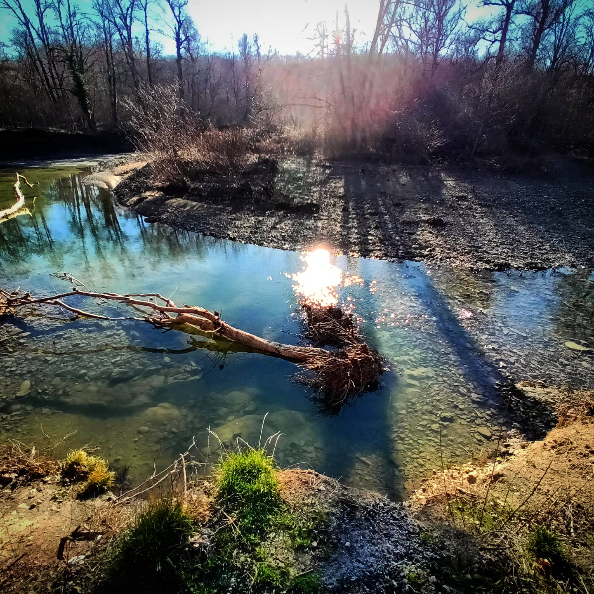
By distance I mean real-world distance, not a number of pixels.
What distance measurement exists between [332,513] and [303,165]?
13406 mm

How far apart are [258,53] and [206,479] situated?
36.2 m

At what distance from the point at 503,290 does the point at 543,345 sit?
1.56 meters

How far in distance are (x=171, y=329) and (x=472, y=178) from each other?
39.1 feet

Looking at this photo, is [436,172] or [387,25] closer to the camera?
[436,172]

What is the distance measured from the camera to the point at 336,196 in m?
10.5

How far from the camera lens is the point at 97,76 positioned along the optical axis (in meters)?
30.4

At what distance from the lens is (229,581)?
2.00 metres

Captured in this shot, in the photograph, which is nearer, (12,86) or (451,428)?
(451,428)

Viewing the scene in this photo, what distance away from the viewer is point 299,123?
18.6m

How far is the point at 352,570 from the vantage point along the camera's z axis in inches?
81.2

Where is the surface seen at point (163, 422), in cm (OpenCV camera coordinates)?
(-134, 126, 346)

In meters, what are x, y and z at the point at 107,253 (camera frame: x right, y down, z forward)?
(-4.25, -0.97, 7.77)

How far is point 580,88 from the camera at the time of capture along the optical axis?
16.1 meters

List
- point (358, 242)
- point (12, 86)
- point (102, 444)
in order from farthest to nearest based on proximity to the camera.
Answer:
point (12, 86) > point (358, 242) > point (102, 444)

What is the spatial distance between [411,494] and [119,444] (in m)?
2.62

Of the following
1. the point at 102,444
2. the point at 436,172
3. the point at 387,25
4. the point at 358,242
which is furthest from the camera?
the point at 387,25

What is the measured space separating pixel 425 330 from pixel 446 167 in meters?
11.5

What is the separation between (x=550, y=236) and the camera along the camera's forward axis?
774cm

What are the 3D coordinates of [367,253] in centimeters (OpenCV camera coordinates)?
(149, -93, 734)

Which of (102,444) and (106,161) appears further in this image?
(106,161)

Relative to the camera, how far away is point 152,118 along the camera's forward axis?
11.1m

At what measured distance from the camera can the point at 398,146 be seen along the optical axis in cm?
1455
